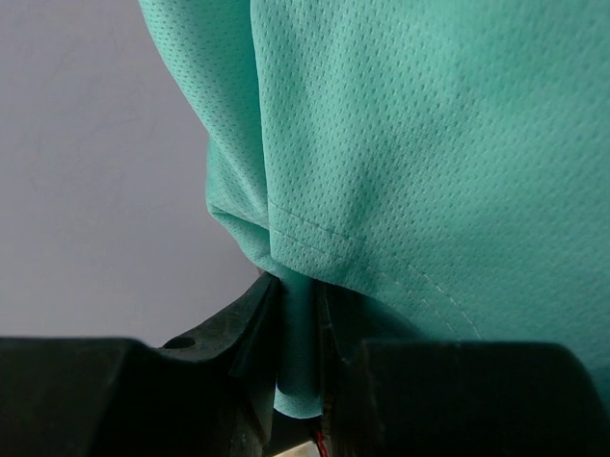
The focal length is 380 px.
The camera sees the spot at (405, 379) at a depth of 3.2 cm.
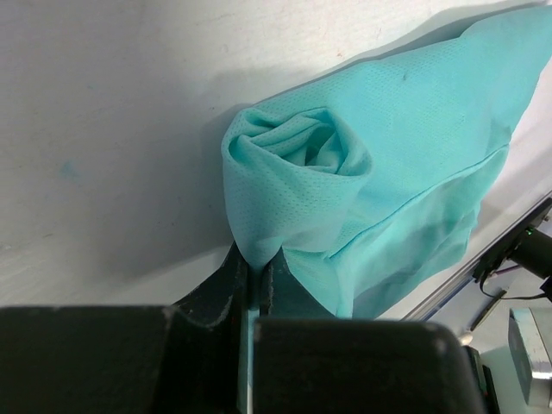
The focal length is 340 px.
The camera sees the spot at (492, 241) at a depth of 49.7 cm.
